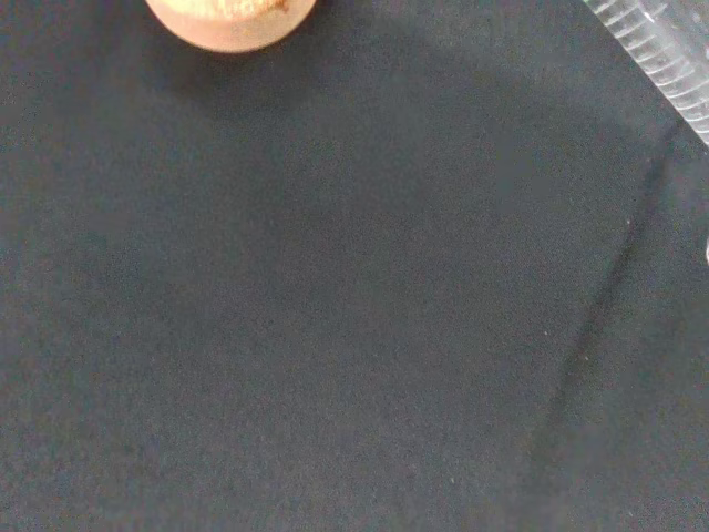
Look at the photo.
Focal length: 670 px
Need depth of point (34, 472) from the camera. It's 26.5 centimetres away.
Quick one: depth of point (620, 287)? 27.6 centimetres from the camera.
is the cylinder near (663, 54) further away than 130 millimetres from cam yes
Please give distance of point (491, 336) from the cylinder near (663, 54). Just about 13.0 centimetres.
